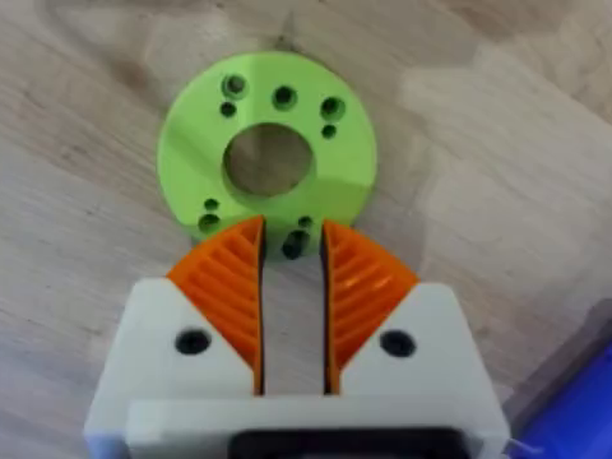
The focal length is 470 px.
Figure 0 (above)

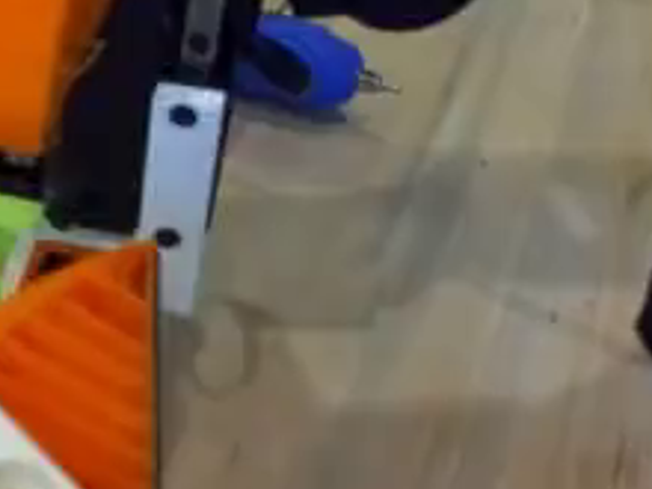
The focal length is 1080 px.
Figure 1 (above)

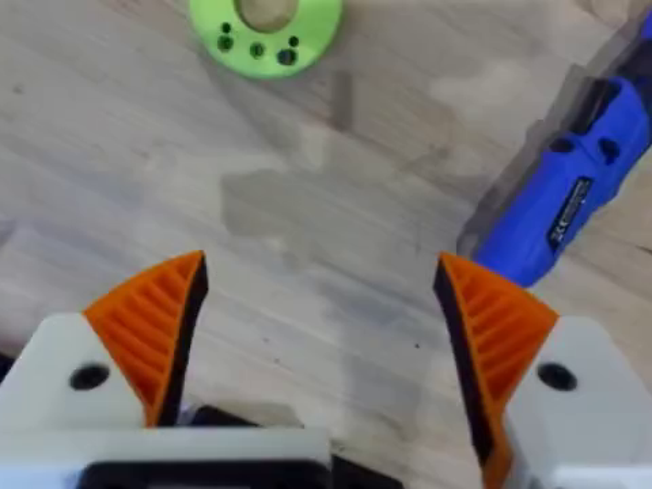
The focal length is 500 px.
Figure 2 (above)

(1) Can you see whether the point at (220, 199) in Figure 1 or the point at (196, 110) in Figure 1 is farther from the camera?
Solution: the point at (220, 199) in Figure 1
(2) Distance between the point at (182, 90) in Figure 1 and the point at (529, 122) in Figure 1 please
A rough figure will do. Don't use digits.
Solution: thirty-eight centimetres
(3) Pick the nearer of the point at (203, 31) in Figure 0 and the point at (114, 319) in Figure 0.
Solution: the point at (203, 31) in Figure 0
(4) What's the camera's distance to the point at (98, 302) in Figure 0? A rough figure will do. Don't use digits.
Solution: twenty-three centimetres
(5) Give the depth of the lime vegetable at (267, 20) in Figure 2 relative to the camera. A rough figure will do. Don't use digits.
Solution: thirty centimetres
